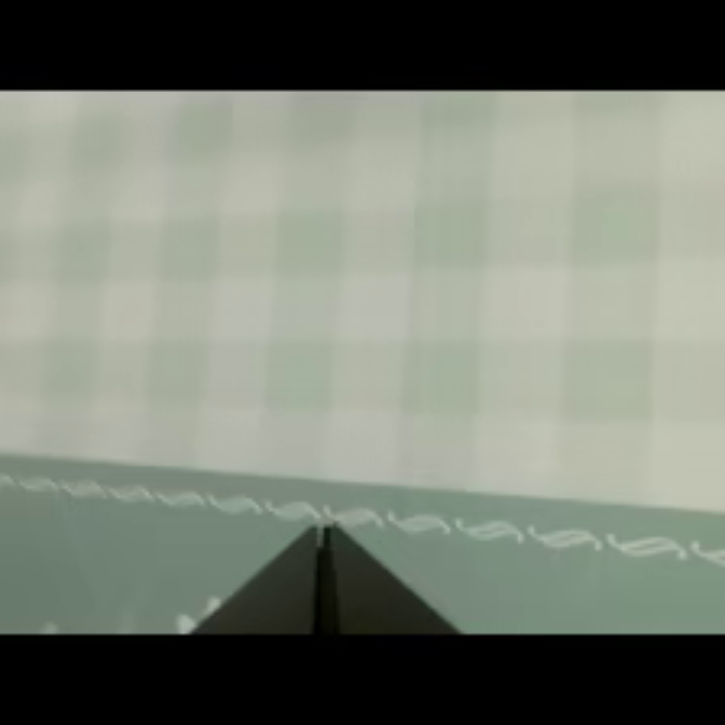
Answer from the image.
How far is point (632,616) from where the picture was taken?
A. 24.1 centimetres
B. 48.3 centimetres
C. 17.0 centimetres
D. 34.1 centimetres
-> D
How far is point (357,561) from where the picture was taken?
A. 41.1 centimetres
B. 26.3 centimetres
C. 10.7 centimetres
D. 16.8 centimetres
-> D
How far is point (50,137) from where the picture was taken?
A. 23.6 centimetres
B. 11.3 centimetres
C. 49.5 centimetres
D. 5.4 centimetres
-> C
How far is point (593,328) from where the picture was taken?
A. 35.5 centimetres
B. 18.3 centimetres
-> A
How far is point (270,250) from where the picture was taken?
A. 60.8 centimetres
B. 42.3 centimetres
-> B
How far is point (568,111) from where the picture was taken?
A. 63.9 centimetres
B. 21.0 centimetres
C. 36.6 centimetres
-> C
